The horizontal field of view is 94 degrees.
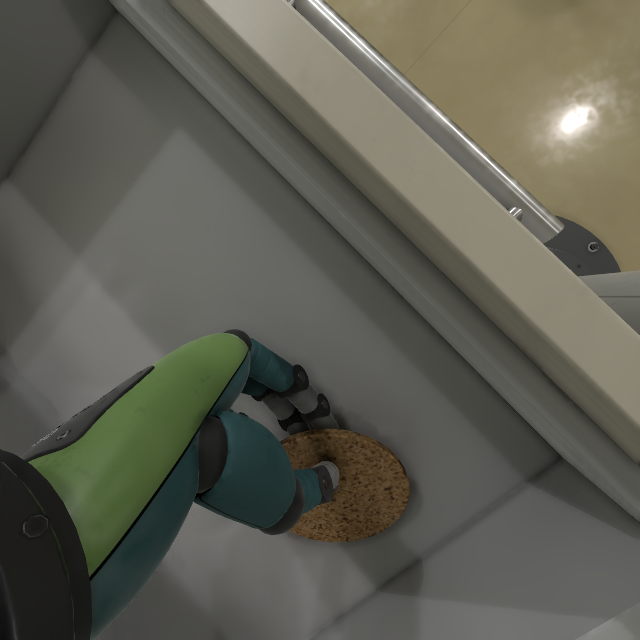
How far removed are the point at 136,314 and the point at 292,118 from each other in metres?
0.191

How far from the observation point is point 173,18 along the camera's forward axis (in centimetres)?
12.6

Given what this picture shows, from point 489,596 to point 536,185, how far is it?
1021mm

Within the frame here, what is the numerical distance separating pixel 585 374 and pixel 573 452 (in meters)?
0.066

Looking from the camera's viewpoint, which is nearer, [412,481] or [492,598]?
[492,598]

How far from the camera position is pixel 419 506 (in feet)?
0.666

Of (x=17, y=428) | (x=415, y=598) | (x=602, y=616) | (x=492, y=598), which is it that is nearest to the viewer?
(x=602, y=616)

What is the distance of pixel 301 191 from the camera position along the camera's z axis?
0.181 m

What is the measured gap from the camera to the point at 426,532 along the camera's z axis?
20.4 centimetres

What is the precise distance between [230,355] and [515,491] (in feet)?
0.664

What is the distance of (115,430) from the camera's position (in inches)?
2.85

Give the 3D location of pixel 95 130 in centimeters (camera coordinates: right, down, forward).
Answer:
(-17.0, -14.4, 22.4)

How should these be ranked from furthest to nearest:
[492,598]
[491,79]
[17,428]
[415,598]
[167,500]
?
[491,79] > [17,428] > [415,598] > [492,598] > [167,500]

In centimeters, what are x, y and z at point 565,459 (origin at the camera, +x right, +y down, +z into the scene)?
(15.1, 8.6, 18.1)

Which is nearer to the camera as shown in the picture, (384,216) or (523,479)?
(384,216)

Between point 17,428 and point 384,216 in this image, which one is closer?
point 384,216

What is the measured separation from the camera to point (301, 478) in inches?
5.08

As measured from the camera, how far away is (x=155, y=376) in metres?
0.095

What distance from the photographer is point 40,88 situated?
21.5 centimetres

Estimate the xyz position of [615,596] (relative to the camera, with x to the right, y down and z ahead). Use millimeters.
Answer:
(119, 112, 119)

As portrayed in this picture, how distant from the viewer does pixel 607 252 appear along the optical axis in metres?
0.789

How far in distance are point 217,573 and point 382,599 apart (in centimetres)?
12.9

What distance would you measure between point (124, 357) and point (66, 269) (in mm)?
86
